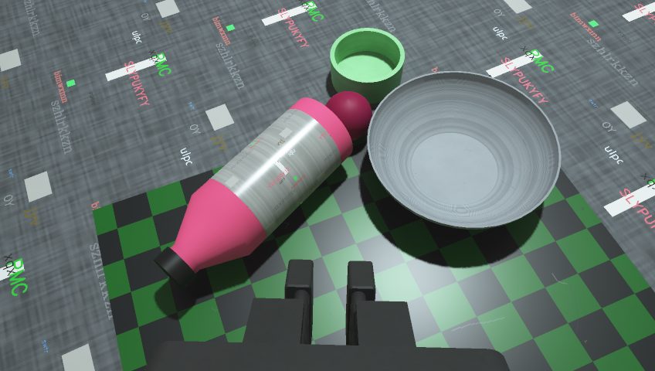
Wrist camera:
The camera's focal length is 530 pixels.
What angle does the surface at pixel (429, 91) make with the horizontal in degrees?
50 degrees.
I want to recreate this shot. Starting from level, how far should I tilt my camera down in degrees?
59 degrees.
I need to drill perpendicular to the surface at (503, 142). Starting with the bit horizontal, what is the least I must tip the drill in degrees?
56 degrees.
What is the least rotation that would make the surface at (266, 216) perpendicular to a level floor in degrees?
27 degrees.
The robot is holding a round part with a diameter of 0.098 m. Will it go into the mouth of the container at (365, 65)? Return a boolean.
False
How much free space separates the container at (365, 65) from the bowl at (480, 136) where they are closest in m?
0.021 m.
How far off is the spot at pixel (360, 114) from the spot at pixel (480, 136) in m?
0.110 m.
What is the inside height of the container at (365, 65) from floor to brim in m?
0.025 m.
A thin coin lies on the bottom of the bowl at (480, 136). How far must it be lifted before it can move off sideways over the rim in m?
0.037 m.
